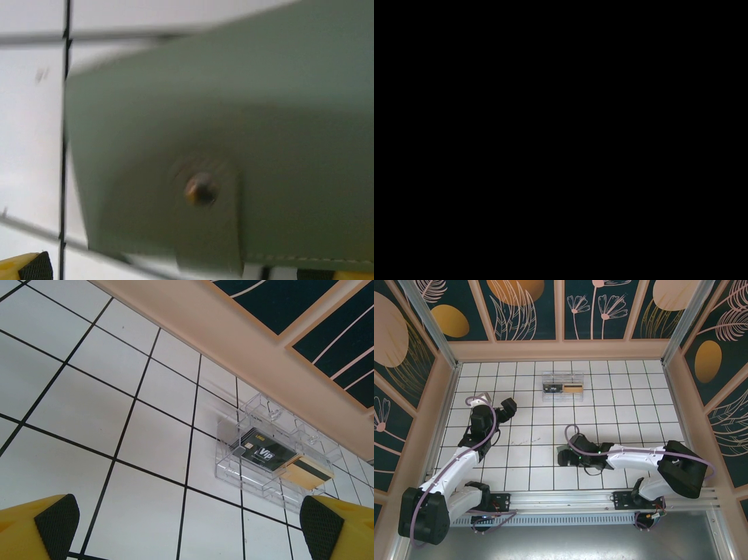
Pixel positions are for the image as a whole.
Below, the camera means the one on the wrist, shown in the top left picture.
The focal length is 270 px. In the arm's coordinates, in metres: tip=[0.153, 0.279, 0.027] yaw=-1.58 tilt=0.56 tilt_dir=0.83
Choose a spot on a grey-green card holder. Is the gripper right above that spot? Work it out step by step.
Grey-green card holder: pixel (236, 129)
Going straight down, the gripper lands at: (191, 247)
Offset right in the image ≈ 0.022 m
Offset up in the image ≈ 0.045 m
Image right, in the arm's axes = (cos(yaw), sin(yaw)) = (cos(-1.58), sin(-1.58)) = (-0.009, -1.000)
Image up, in the arm's axes = (-sin(yaw), cos(yaw)) = (1.000, -0.009)
Move = offset right × image right + offset up × image up = 0.022 × (-0.009, -1.000) + 0.045 × (1.000, -0.009) = (0.045, -0.022) m
Goal = tip + move = (0.153, 0.279) + (0.045, -0.022) = (0.198, 0.257) m
Length of the move = √(0.045² + (-0.022)²) = 0.050 m
Lined up (within 0.02 m)? 0.050 ≥ 0.02, so no
